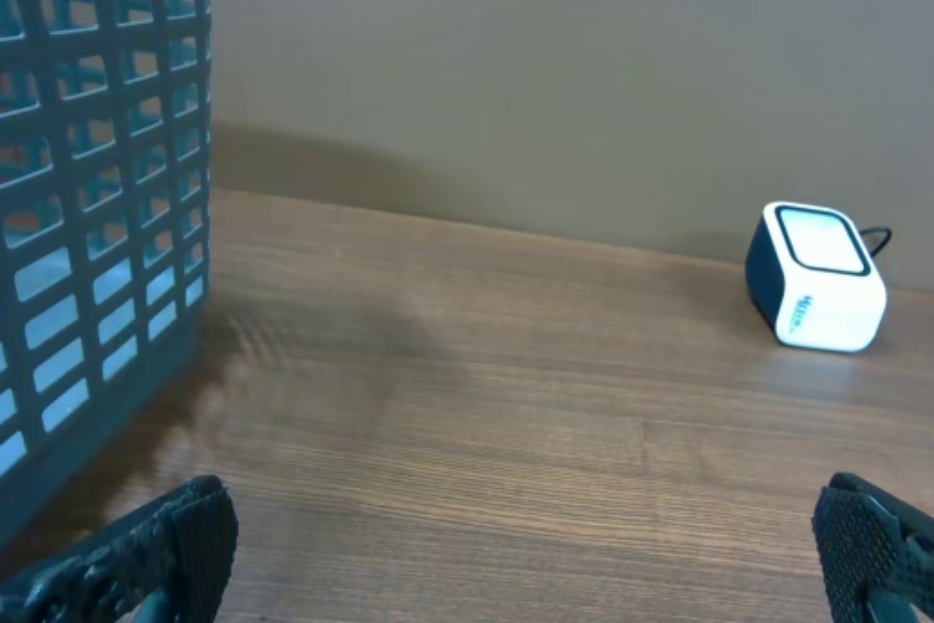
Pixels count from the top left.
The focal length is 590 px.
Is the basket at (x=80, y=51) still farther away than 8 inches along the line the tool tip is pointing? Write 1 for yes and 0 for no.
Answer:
0
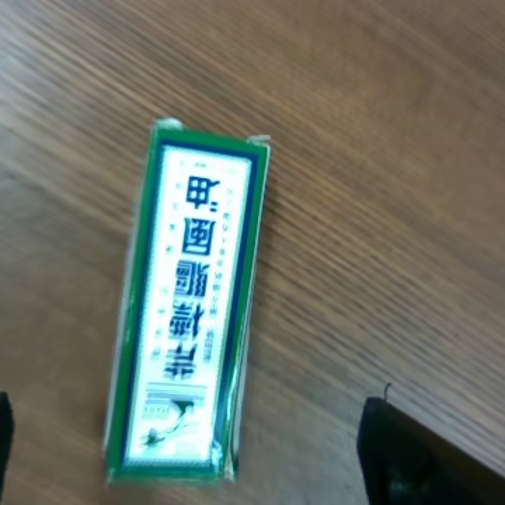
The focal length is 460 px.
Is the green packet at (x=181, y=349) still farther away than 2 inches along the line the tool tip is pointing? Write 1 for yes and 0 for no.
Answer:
0
